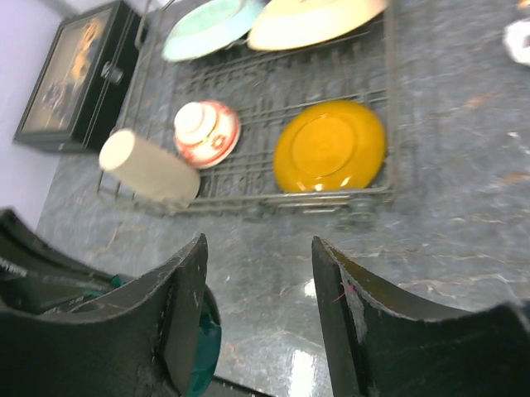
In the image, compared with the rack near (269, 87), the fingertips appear lower.
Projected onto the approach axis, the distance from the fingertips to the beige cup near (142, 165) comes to 0.227 m.
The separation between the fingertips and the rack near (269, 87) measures 0.424 m.
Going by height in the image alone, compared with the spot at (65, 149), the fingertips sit lower.
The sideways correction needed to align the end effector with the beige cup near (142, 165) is 0.154 m to the left.
